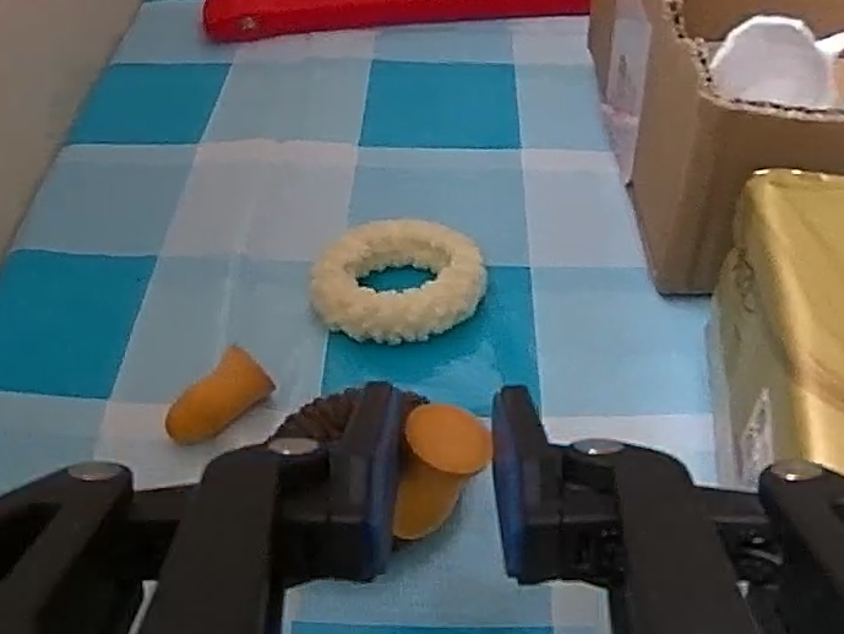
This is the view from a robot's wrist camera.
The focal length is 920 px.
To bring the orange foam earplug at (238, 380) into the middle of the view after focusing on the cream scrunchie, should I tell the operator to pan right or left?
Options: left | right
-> left
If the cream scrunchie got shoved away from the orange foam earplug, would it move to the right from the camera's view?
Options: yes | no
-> yes
